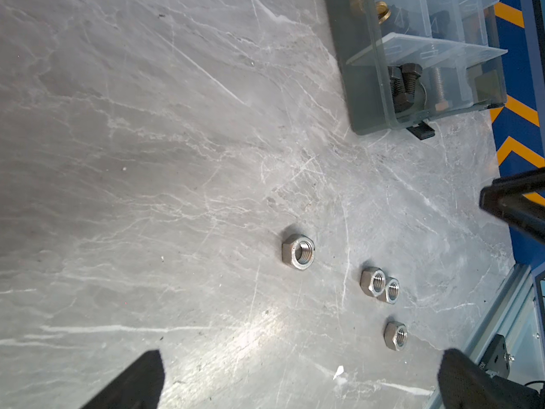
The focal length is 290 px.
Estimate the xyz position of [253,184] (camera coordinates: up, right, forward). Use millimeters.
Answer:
(13, -13, 211)

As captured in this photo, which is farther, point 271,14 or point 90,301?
point 271,14

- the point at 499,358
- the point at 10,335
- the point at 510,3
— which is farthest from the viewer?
the point at 510,3

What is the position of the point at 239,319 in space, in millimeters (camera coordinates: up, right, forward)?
(-73, -22, 201)

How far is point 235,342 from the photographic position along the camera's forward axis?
198 mm

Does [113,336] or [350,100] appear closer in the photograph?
[113,336]

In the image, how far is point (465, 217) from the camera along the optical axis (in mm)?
395

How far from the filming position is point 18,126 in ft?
0.485

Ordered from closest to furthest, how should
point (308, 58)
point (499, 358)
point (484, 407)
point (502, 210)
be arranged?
point (484, 407), point (502, 210), point (308, 58), point (499, 358)

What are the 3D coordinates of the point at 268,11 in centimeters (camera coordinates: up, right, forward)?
(14.1, -0.2, 22.7)

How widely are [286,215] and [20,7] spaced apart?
178 millimetres

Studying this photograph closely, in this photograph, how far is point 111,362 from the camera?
0.531ft

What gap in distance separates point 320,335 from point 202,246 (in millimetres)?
124

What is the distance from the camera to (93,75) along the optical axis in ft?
0.538

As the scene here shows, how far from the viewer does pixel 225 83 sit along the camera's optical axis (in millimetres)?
204

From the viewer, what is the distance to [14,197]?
5.74 inches

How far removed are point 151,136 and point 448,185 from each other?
14.43 inches

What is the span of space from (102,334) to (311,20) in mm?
263

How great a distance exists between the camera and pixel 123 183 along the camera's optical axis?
169mm

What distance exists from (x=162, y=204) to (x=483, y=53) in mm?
406

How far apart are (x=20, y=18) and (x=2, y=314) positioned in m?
0.128

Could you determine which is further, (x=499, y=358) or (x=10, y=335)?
(x=499, y=358)

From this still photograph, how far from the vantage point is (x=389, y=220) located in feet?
0.971
